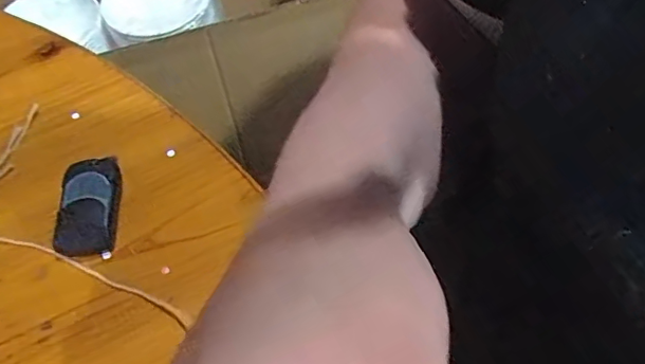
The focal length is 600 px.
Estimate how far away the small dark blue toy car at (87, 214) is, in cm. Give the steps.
Endpoints: (95, 158), (82, 256)
True size ≈ 6.0 cm
Apparent size = √((95 - 82)² + (256 - 158)²) = 99 px
Depth = focal length × true size / apparent size = 600 × 6.0 / 99 = 36.4 cm
